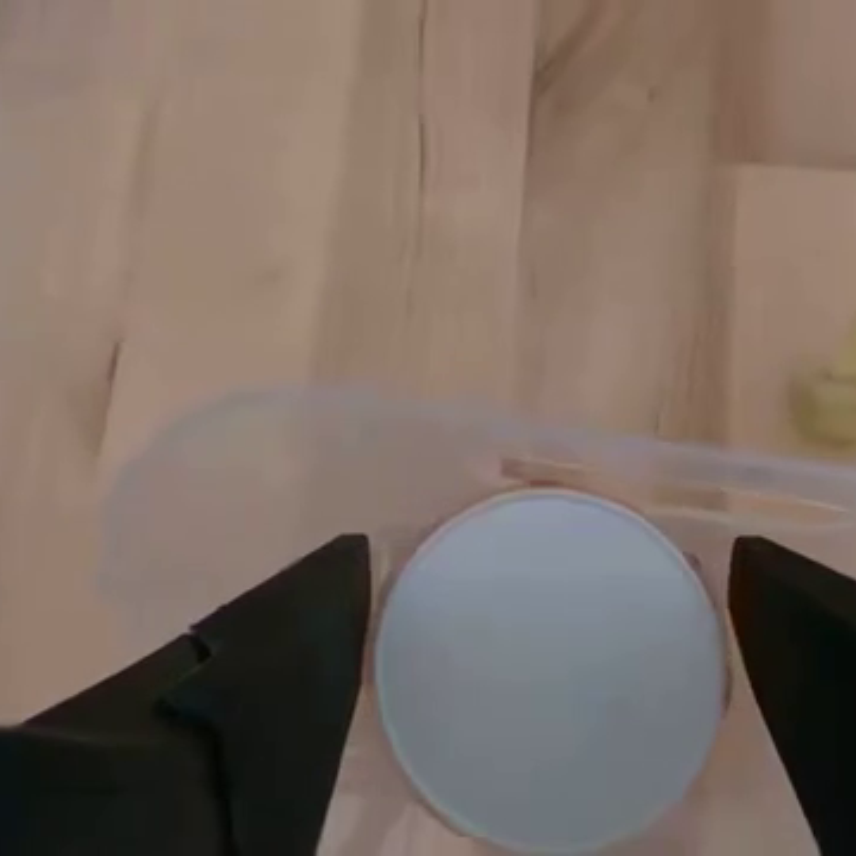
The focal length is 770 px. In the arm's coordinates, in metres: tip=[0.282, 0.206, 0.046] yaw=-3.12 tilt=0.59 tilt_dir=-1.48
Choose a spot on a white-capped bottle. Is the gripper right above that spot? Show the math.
White-capped bottle: at (548, 659)
Where the gripper would land: (562, 561)
Offset right in the image ~ -0.002 m
Offset up in the image ~ -0.013 m
Image right, in the arm's axes = (cos(yaw), sin(yaw)) = (cos(-3.12), sin(-3.12)) = (-1.000, -0.022)
Image up, in the arm's axes = (-sin(yaw), cos(yaw)) = (0.022, -1.000)
Move = offset right * image right + offset up * image up = -0.002 * (-1.000, -0.022) + (-0.013) * (0.022, -1.000) = (0.002, 0.013) m
Target = tip + move = (0.282, 0.206) + (0.002, 0.013) = (0.284, 0.219) m
Distance to move = sqrt(0.002**2 + 0.013**2) = 0.013 m
Lined up (within 0.02 m)? 0.013 < 0.02, so yes
